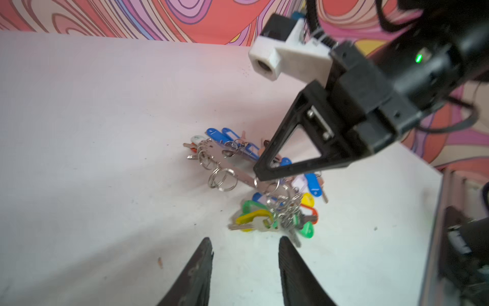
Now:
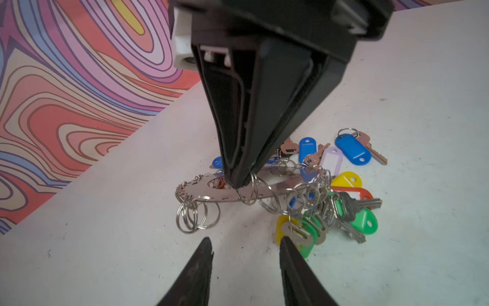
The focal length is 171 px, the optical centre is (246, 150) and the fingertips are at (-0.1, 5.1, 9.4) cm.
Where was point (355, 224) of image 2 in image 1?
[301, 231]
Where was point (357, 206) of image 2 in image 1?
[305, 220]
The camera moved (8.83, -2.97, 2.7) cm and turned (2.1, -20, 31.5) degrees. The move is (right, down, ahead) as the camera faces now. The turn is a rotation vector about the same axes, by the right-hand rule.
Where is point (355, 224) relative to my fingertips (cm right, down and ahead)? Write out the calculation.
Match in image 1: (301, 231)
Lens distortion: small
Corrected for the turn = (301, 231) rotated by (-2.1, 20, -31.5) degrees = (428, 189)
Shift in x = 428 - 355 = 73 px
Pixels from centre = 428 - 246 = 182 px
Depth = (focal length * move right - pixels from centre * move ahead) / shift = (171 * 8.83 - 182 * 2.7) / 73 = (1509.93 - 491.4) / 73 = 1018.53 / 73 = 14.0 cm
Right of the camera ≈ 8.9 cm
Down from the camera ≈ 5.7 cm
From the fingertips = (right, down, depth) - fingertips = (8.9, 5.7, 14.0) - (-0.1, 5.1, 9.4) = (9.0, 0.6, 4.6) cm
Would the fingertips close on that exact spot? no
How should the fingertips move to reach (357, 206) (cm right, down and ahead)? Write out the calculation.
Match in image 1: (305, 220)
Lens distortion: small
Corrected for the turn = (305, 220) rotated by (-2.1, 20, -31.5) degrees = (425, 175)
Shift in x = 425 - 357 = 68 px
Pixels from centre = 425 - 246 = 179 px
Depth = (focal length * move right - pixels from centre * move ahead) / shift = (171 * 8.83 - 179 * 2.7) / 68 = (1509.93 - 483.3) / 68 = 1026.63 / 68 = 15.1 cm
Right of the camera ≈ 9.8 cm
Down from the camera ≈ 4.7 cm
From the fingertips = (right, down, depth) - fingertips = (9.8, 4.7, 15.1) - (-0.1, 5.1, 9.4) = (9.9, -0.4, 5.7) cm
Would the fingertips close on that exact spot? no
